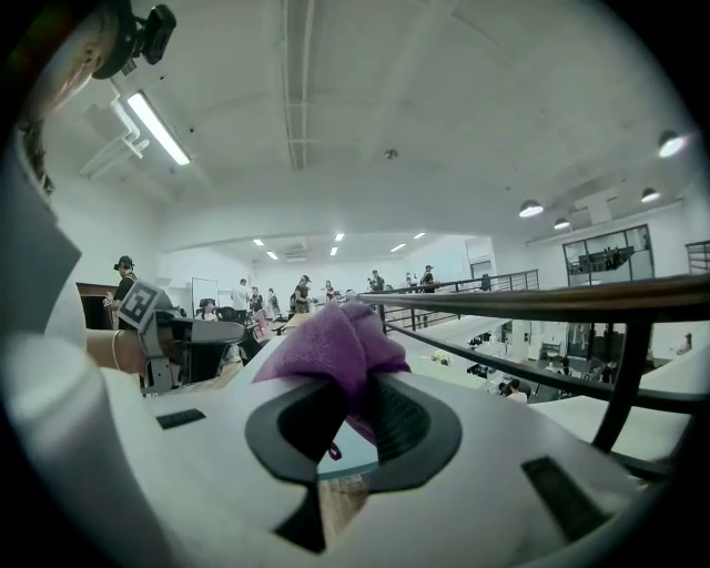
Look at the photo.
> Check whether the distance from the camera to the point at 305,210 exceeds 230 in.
nope
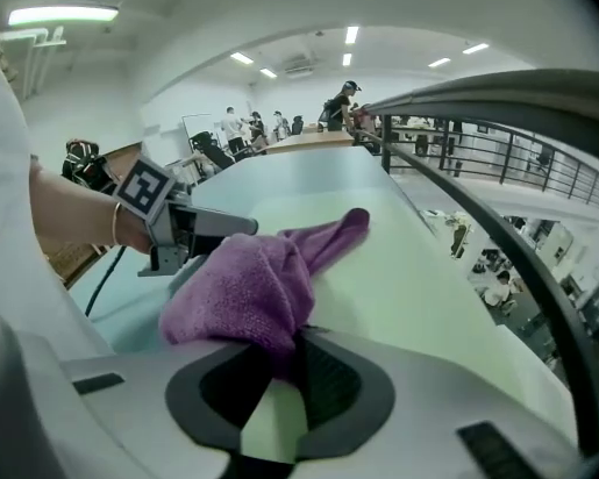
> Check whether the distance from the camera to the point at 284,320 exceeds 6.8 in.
nope
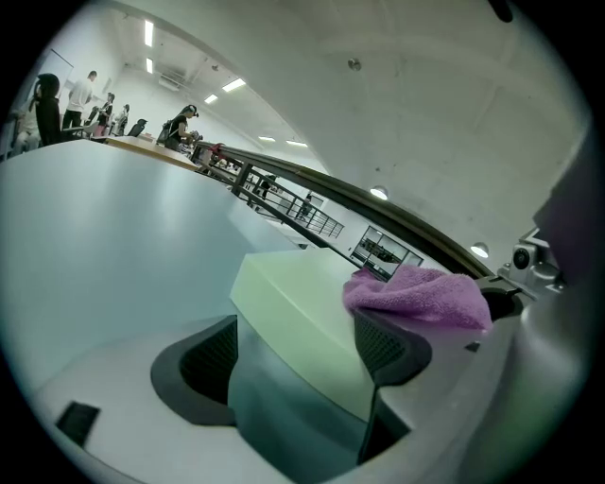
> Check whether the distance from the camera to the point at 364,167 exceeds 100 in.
yep
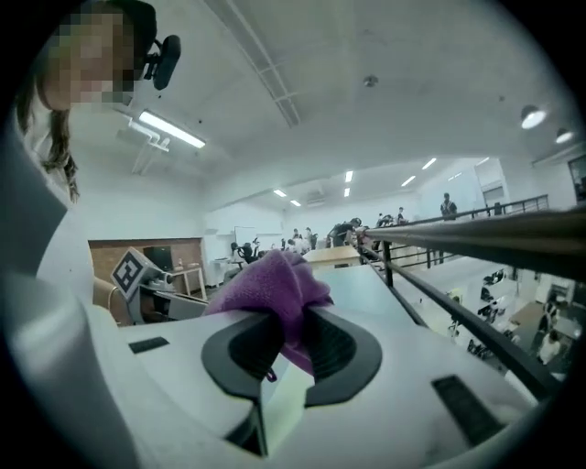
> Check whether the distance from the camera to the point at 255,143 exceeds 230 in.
nope
